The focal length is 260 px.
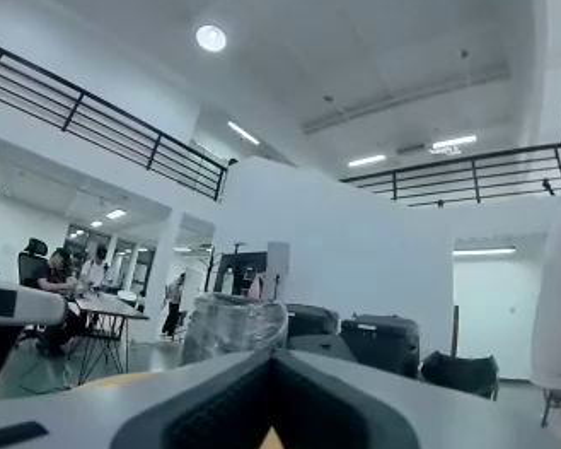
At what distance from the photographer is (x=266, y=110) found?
655.2cm

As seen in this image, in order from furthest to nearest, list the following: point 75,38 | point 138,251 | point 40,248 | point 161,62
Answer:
point 138,251, point 161,62, point 75,38, point 40,248

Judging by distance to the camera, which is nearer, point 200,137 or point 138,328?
point 138,328

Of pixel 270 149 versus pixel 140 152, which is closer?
pixel 140 152

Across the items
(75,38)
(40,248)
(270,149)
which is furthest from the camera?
(270,149)

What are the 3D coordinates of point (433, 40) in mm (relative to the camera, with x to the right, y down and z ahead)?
(2923, -3488, 3887)

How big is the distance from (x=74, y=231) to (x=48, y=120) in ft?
12.224

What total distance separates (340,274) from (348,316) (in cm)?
47.3

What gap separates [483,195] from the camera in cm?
344.4

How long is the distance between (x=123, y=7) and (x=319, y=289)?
19.454 ft

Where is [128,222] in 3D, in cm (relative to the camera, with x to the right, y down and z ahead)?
(-374.4, -5.4, 577.4)

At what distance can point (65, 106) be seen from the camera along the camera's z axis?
10.690 feet

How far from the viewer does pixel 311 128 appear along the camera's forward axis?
7.077 metres

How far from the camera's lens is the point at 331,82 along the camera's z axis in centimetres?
560.2

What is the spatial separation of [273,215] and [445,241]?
2263mm

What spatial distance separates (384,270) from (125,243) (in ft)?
19.579

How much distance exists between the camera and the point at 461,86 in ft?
14.619

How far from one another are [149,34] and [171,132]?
211.4 centimetres

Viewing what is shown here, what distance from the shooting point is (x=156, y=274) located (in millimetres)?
4345

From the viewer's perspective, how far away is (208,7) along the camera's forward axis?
3.993 metres

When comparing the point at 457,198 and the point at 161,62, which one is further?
the point at 161,62

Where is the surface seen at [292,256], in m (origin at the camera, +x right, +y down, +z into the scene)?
(0.152, 0.409, 3.224)

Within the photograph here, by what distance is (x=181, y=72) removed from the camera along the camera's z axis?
5.026 metres
